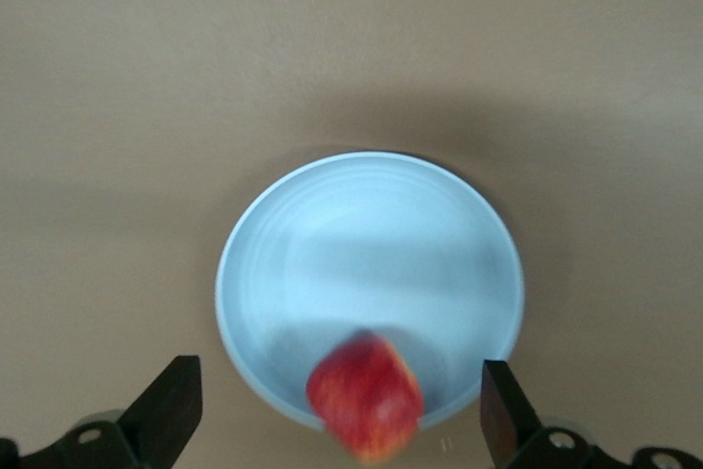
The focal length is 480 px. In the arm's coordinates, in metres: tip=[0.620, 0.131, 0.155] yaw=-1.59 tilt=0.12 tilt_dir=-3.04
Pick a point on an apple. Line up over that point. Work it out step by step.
Apple: pixel (363, 393)
Spot straight below the gripper: (353, 252)
Error right in the picture ≈ 0.005 m
Error up in the picture ≈ -0.069 m
Picture right, in the arm's axes = (cos(yaw), sin(yaw)) = (cos(-1.59), sin(-1.59)) = (-0.019, -1.000)
Picture up, in the arm's axes = (-sin(yaw), cos(yaw)) = (1.000, -0.019)
Move = error right × picture right + error up × picture up = 0.005 × (-0.019, -1.000) + (-0.069) × (1.000, -0.019) = (-0.069, -0.004) m
Target = tip + move = (0.620, 0.131) + (-0.069, -0.004) = (0.551, 0.127) m
Distance to move = √((-0.069)² + (-0.004)²) = 0.069 m
Lined up to begin with (within 0.02 m)? 0.069 ≥ 0.02, so no
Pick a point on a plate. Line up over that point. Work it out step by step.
Plate: pixel (377, 242)
Spot straight below the gripper: (353, 252)
Error right in the picture ≈ 0.016 m
Error up in the picture ≈ 0.007 m
Picture right, in the arm's axes = (cos(yaw), sin(yaw)) = (cos(-1.59), sin(-1.59)) = (-0.019, -1.000)
Picture up, in the arm's axes = (-sin(yaw), cos(yaw)) = (1.000, -0.019)
Move = error right × picture right + error up × picture up = 0.016 × (-0.019, -1.000) + 0.007 × (1.000, -0.019) = (0.007, -0.016) m
Target = tip + move = (0.620, 0.131) + (0.007, -0.016) = (0.627, 0.115) m
Distance to move = √(0.007² + (-0.016)²) = 0.017 m
Lined up to begin with (within 0.02 m)? 0.017 < 0.02, so yes
